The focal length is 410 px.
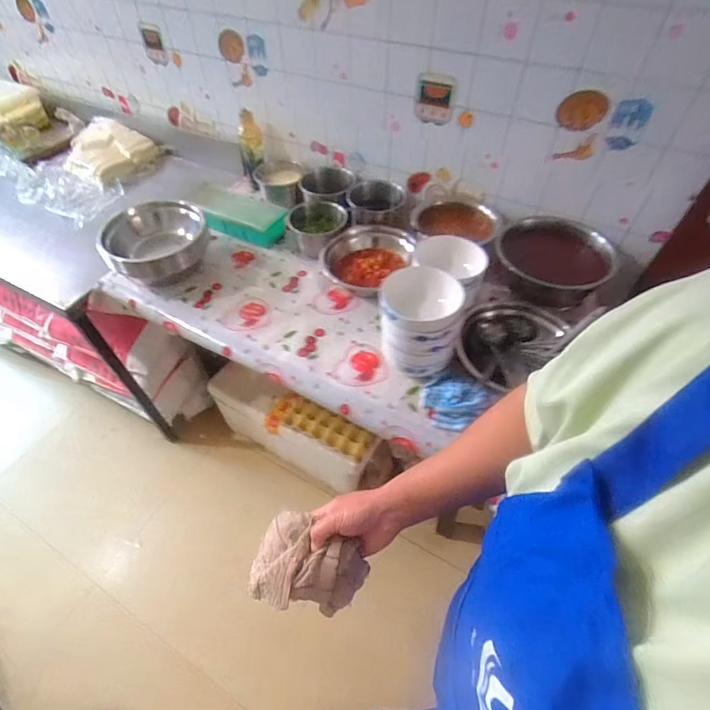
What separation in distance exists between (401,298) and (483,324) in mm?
200

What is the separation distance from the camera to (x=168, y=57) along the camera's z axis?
1.152m

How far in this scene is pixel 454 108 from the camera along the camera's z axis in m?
0.858

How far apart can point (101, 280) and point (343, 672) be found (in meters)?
1.258

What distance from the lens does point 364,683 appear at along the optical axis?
1.140 metres

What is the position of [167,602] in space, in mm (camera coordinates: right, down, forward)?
(-569, 753, 1233)

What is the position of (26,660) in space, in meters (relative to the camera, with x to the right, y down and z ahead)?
(-0.920, 0.856, 1.134)

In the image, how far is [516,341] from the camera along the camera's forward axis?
2.755 feet

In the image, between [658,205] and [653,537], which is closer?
[653,537]

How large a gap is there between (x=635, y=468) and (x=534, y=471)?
0.258 ft

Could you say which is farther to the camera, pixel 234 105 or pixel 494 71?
pixel 234 105

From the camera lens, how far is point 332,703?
3.665ft

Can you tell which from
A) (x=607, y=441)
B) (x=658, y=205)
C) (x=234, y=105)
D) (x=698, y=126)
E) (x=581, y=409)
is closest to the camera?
(x=607, y=441)

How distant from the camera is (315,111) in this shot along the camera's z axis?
1107 millimetres

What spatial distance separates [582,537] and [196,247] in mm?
1040

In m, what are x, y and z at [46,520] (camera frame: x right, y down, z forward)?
(-1.051, 0.563, 1.383)

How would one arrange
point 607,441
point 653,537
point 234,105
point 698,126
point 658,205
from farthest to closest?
point 234,105
point 658,205
point 698,126
point 607,441
point 653,537

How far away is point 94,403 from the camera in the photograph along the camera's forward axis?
1.622 metres

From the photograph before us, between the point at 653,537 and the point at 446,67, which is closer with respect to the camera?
the point at 653,537

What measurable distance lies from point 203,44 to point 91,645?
165.9cm

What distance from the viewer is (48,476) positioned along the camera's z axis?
1478 millimetres

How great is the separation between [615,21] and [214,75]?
960 millimetres

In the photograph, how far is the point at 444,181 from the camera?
40.51 inches
